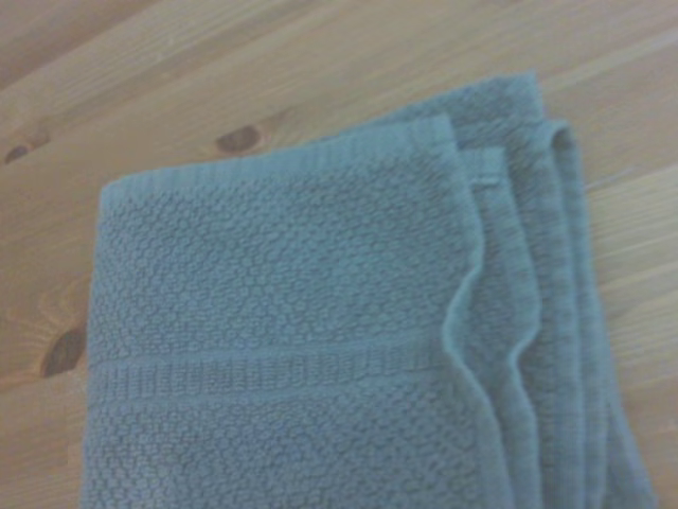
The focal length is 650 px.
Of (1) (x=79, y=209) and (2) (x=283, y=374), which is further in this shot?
(1) (x=79, y=209)

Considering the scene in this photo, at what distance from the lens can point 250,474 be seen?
9.29 inches

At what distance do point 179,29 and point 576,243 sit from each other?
240 mm

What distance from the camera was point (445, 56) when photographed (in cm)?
27.9

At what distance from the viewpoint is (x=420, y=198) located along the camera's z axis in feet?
0.806

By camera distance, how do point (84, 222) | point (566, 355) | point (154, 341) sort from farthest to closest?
1. point (84, 222)
2. point (154, 341)
3. point (566, 355)

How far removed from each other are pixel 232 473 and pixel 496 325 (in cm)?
10.9

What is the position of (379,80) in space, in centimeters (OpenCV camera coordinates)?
(1.9, -7.9, 29.1)

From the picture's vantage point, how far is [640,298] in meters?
0.221

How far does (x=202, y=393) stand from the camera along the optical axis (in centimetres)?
25.0

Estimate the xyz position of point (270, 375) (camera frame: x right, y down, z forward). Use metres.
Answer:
(-0.025, 0.044, 0.243)

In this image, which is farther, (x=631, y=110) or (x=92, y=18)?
(x=92, y=18)

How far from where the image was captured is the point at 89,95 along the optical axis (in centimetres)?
37.1

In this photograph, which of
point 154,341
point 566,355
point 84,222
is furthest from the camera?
point 84,222

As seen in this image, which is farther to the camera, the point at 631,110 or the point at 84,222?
the point at 84,222

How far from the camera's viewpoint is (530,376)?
0.711 ft

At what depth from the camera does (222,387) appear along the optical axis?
248mm

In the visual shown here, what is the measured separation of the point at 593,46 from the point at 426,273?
0.362 feet

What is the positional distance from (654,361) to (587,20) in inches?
5.25

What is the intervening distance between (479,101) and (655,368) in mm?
115

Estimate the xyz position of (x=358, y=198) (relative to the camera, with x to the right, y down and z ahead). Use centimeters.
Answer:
(0.8, -2.3, 25.5)

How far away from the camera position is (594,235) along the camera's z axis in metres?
0.234

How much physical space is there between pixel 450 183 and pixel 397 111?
46 millimetres
